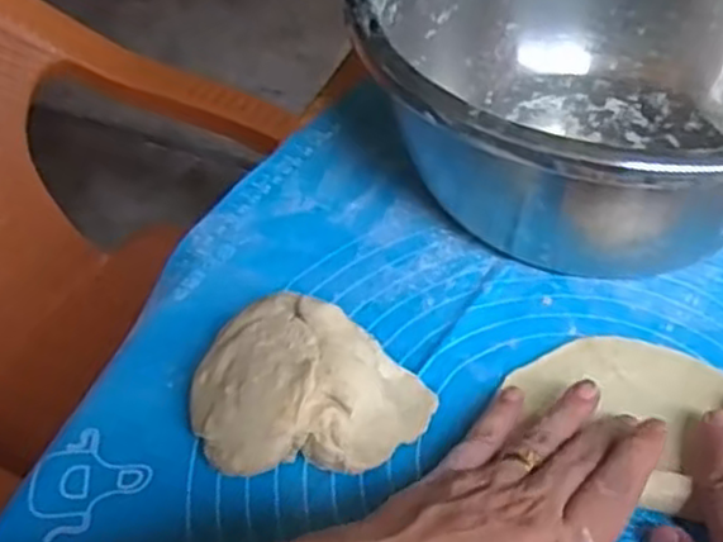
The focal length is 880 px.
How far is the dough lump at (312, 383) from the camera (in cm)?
39.0
